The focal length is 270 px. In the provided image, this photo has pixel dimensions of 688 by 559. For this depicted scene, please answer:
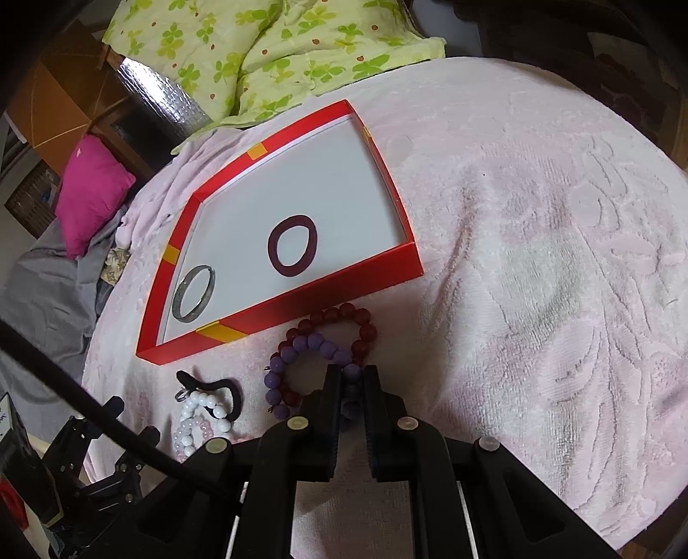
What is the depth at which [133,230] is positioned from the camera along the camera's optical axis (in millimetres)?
518

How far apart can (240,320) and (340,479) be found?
4.30 inches

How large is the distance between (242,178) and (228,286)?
19.1 centimetres

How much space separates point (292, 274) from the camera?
0.179 meters

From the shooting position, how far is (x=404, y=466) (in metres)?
0.063

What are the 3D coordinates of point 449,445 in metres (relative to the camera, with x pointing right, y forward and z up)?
(0.031, 0.069, -0.044)

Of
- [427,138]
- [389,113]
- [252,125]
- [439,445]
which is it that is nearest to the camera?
[439,445]

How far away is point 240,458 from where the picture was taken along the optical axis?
6.3 centimetres

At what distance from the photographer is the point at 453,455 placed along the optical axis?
65 millimetres

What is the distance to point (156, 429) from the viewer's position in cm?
15.8

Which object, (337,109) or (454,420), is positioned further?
(337,109)

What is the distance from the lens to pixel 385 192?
182mm

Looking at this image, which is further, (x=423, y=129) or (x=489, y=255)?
(x=423, y=129)

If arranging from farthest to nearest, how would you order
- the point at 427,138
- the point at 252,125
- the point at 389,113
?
the point at 252,125 → the point at 389,113 → the point at 427,138

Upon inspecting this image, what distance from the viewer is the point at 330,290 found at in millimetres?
142

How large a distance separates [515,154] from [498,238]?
10.5 cm

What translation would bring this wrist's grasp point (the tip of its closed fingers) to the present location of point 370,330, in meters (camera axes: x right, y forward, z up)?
(0.010, 0.007, 0.022)

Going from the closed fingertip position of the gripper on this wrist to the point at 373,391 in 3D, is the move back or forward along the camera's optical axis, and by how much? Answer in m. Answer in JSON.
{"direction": "back", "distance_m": 0.036}

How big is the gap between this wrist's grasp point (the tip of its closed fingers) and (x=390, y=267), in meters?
0.058

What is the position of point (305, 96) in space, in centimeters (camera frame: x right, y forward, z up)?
(-9.8, 45.4, 46.4)

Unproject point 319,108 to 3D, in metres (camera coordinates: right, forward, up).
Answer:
(-0.052, 0.380, 0.351)

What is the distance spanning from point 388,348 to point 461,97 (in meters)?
0.321

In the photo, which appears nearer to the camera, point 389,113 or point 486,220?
point 486,220

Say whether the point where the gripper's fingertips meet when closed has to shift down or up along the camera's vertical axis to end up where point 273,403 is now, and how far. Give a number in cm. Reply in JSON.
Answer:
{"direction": "down", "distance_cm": 2.0}

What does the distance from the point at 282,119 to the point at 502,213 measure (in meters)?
0.494

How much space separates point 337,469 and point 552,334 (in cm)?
12.4

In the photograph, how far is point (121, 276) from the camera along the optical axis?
48.0 centimetres
